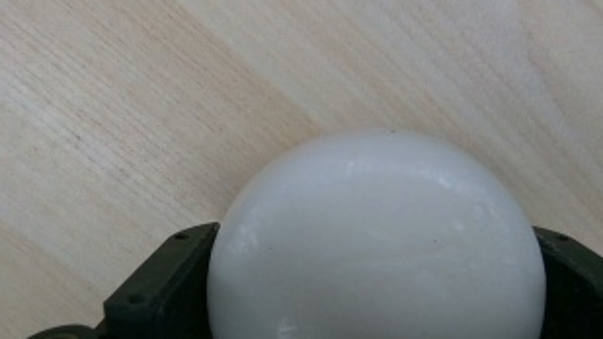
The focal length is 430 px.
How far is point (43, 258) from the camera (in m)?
0.129
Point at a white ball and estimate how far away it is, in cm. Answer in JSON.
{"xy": [377, 275], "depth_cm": 7.2}
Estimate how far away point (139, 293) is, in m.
0.068
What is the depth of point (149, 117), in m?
0.122
